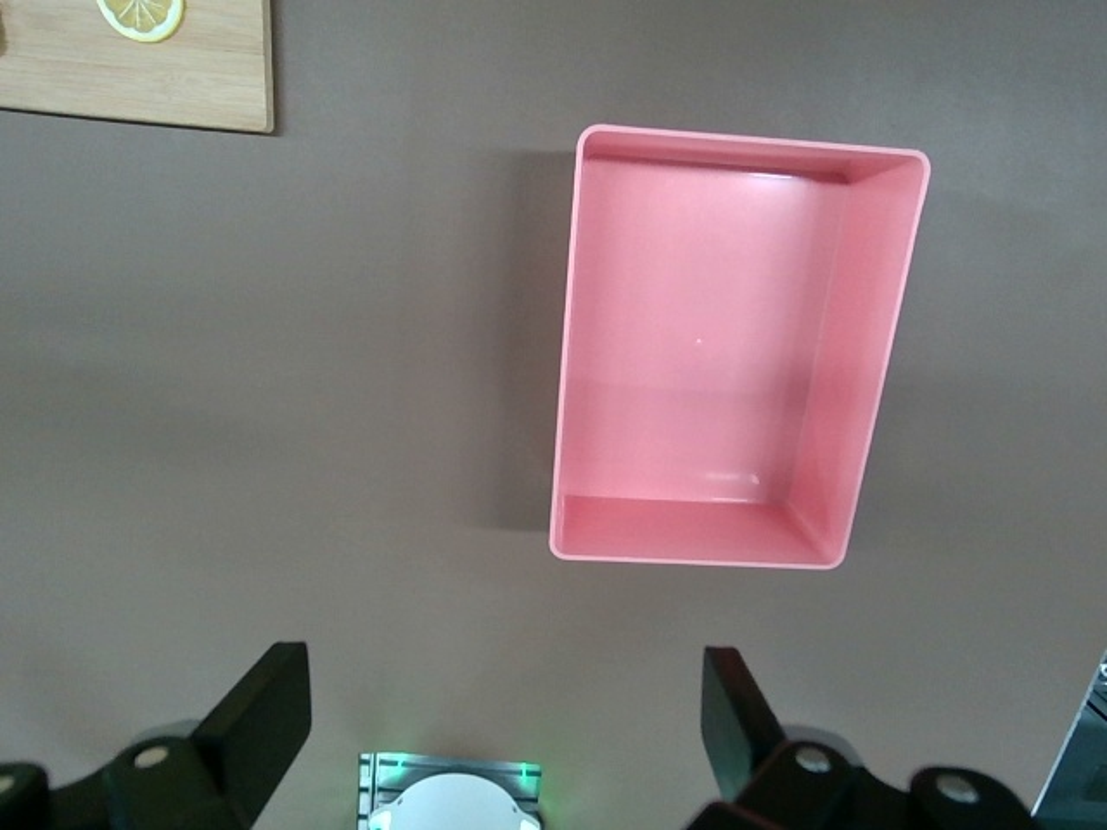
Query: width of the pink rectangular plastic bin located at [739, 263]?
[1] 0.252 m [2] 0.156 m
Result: 1
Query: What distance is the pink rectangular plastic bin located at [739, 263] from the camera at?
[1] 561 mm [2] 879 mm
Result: 1
